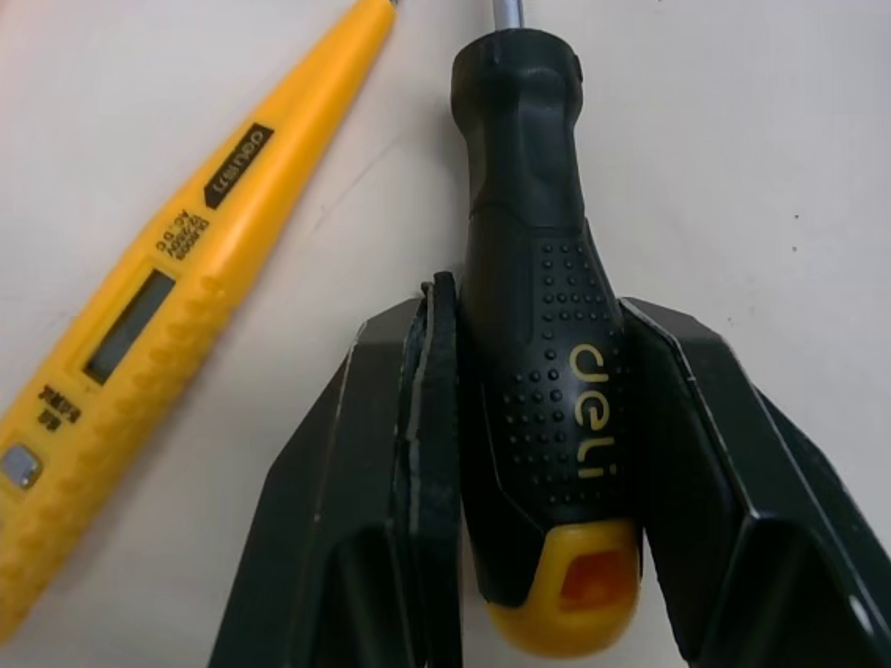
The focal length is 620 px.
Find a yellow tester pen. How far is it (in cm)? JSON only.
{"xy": [175, 261], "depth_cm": 9.6}
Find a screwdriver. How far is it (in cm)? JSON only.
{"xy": [535, 322], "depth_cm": 8.0}
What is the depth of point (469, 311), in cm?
8.6
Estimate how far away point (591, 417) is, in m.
0.07
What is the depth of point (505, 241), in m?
0.09
